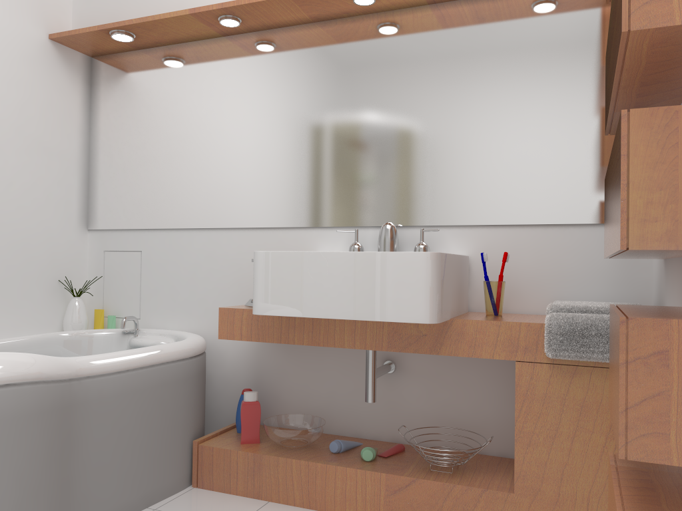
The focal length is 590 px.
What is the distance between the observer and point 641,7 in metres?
1.02

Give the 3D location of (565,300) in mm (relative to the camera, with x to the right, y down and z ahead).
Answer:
(817, 163, 2147)

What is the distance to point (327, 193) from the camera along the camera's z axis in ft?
8.22

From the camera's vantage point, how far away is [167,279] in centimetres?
282

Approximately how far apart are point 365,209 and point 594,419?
3.81 feet

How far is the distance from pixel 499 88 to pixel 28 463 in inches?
77.5

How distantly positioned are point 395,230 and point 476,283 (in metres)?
0.37

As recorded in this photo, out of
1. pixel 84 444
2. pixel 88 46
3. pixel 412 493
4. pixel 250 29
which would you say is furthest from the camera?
pixel 88 46

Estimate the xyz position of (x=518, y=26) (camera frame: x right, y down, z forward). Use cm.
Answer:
(67, -86, 222)

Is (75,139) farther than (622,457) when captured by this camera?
Yes

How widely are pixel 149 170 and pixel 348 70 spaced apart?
110 centimetres

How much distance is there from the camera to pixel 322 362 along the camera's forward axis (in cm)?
251

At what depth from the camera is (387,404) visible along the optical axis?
2393mm

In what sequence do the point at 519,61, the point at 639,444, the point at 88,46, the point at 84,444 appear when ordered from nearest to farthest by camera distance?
1. the point at 639,444
2. the point at 84,444
3. the point at 519,61
4. the point at 88,46

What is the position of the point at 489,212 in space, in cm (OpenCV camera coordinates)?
(56, -16, 225)

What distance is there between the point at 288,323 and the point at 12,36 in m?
1.80

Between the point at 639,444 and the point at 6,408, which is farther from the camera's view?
the point at 6,408

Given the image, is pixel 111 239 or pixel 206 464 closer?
pixel 206 464

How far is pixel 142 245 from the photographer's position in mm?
2886

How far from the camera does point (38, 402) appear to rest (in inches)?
61.9

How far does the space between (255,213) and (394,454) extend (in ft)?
3.86

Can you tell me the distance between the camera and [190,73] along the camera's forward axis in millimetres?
2791

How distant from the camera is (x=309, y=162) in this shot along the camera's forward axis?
2.54 m
